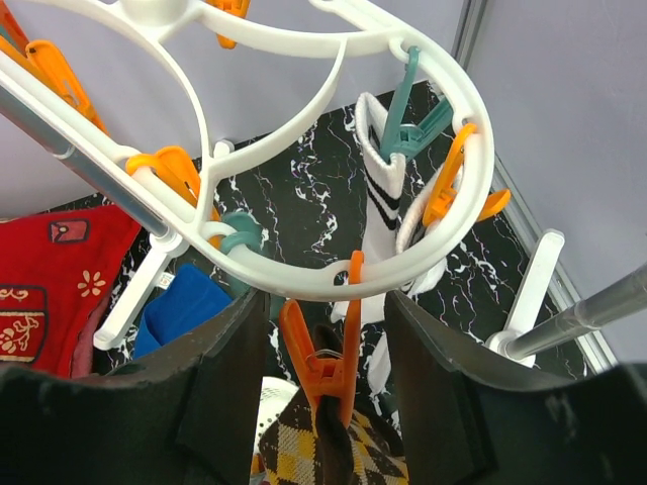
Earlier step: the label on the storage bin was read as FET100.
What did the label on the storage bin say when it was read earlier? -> It said FET100.
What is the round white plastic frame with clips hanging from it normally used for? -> It is used for hanging up small items of laundry, such as socks, to dry.
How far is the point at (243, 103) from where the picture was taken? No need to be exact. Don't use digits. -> Sixty-one centimetres
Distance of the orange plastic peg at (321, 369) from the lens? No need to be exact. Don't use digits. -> Sixteen centimetres
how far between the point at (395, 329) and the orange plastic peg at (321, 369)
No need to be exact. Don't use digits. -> Four centimetres
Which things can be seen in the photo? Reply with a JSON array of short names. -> ["white round hanging frame", "orange clips", "teal clips", "white sock with dark stripes", "yellow and black checked fabric", "red patterned cloth", "blue cloth", "black marble-patterned surface", "black gripper fingers"]
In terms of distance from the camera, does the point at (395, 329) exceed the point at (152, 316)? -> Nope
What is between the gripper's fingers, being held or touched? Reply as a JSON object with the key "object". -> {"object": "orange clip"}
